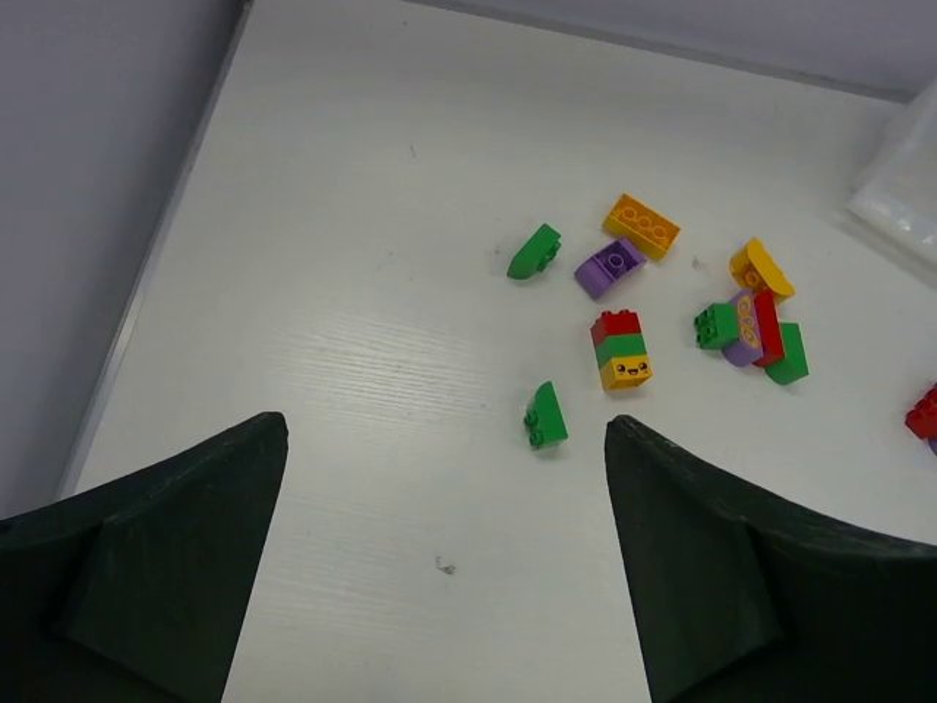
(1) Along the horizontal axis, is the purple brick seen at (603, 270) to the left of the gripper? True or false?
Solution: False.
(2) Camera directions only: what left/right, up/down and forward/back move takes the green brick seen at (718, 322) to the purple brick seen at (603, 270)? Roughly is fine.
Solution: 94 mm left, 47 mm up, 15 mm forward.
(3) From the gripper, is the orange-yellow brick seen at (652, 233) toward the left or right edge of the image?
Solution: Right.
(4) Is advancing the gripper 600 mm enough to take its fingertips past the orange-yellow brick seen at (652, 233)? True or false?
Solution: True.
